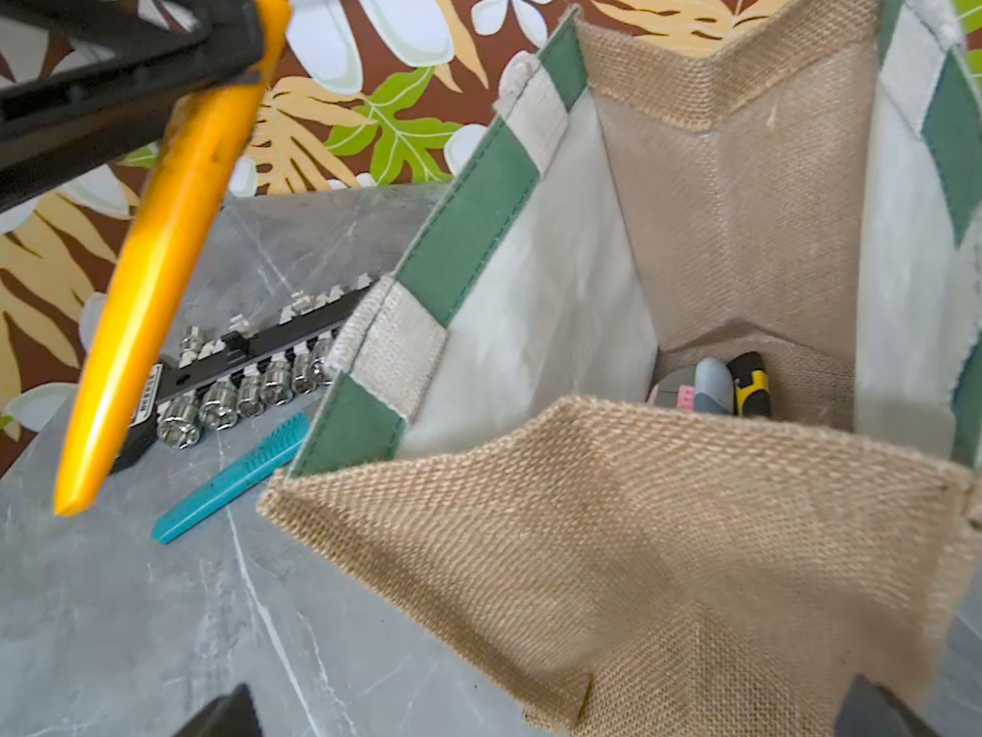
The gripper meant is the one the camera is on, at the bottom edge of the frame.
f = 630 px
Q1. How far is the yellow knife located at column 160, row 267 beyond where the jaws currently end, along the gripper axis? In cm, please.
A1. ~9.0 cm

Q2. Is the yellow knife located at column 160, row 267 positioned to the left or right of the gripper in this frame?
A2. left

